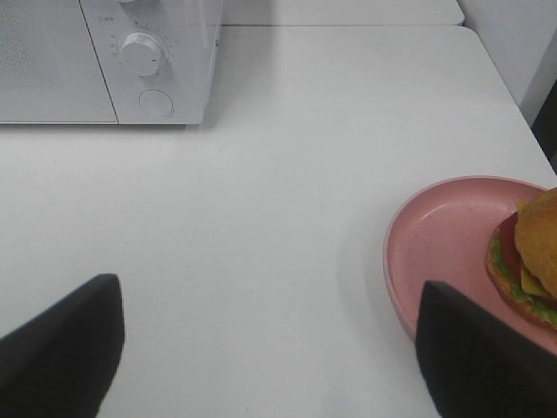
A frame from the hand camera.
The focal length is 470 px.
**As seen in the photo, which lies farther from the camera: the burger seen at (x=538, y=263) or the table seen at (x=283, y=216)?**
table

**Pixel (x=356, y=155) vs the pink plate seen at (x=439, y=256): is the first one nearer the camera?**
No

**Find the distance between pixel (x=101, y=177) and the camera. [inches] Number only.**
19

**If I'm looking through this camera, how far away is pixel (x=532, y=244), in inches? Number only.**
13

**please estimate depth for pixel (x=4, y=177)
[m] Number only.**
0.49

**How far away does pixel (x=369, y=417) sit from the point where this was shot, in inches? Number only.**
13

